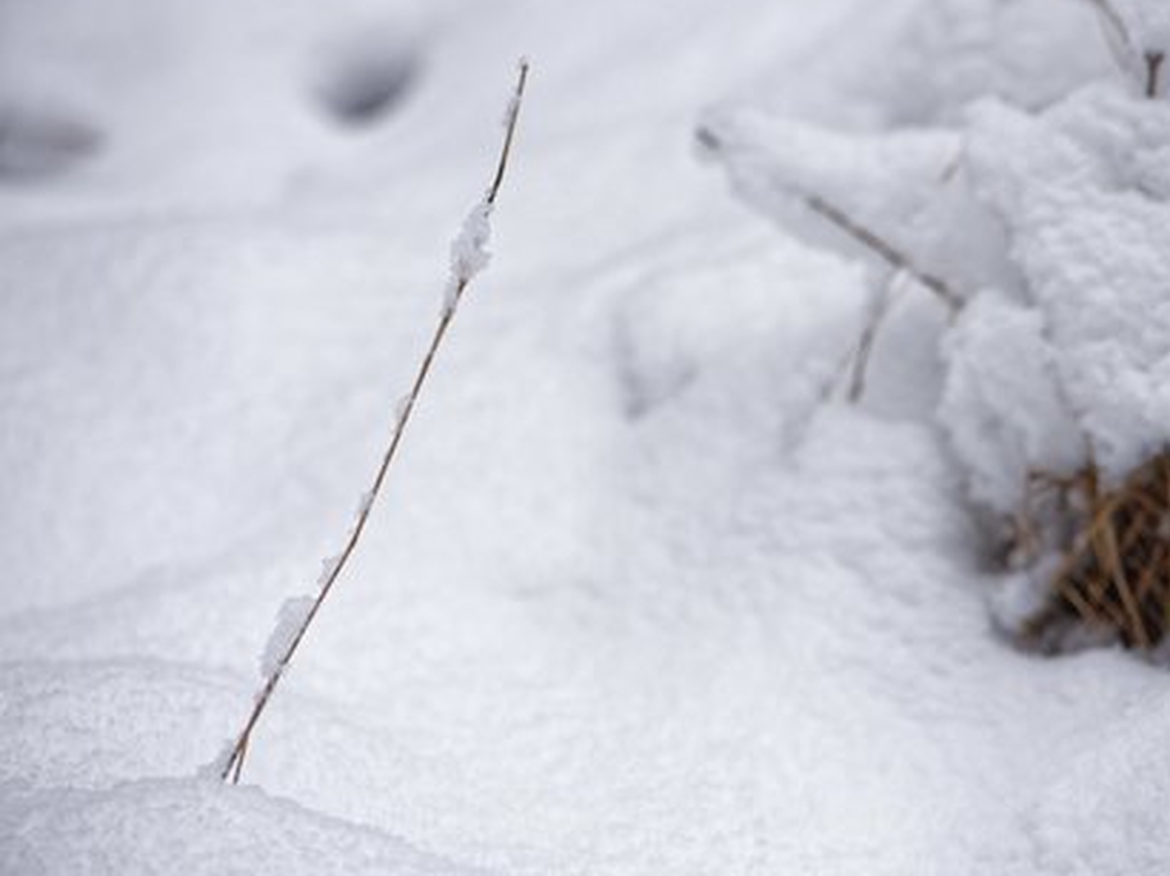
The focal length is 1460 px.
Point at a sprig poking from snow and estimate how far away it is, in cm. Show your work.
Location: (335, 569)
Opposite edges: (226, 780), (523, 61)
Size in the image = √((523 - 226)² + (780 - 61)²) = 778 px
True size ≈ 27.1 cm
Depth = focal length · true size / size in the image = 1460 · 27.1 / 778 = 50.9 cm
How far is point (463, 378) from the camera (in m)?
0.867
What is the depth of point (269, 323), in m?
0.913
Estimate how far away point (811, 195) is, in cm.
75.1
